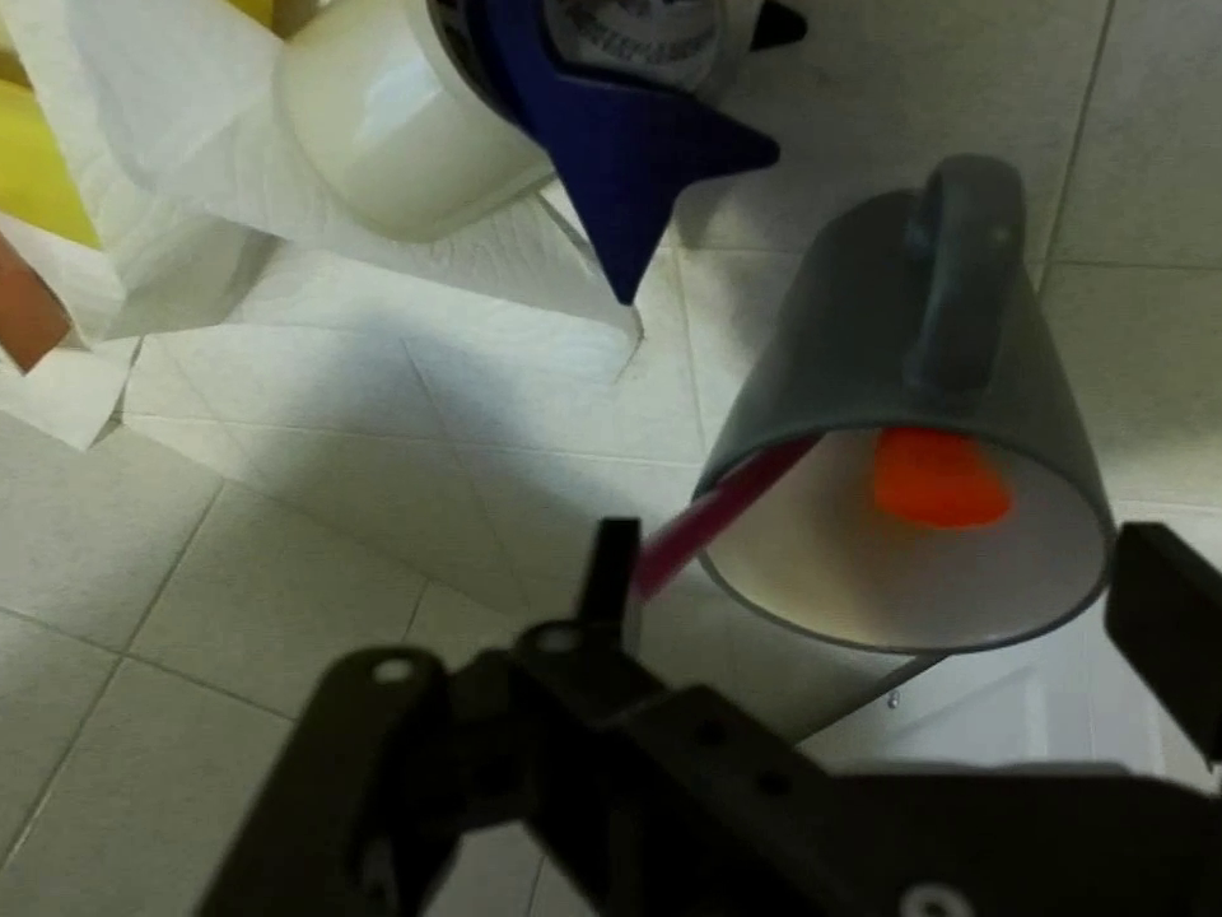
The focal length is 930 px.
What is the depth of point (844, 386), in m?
0.189
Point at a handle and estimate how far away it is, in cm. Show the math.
Position in the image: (965, 227)
Edge pixels: (954, 393), (970, 155)
Apparent size = √((970 − 954)² + (393 − 155)²) = 239 px
Real size ≈ 4.5 cm
Depth = focal length × real size ÷ apparent size = 930 × 4.5 ÷ 239 = 17.5 cm
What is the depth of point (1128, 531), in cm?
15.8
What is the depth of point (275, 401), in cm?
38.9
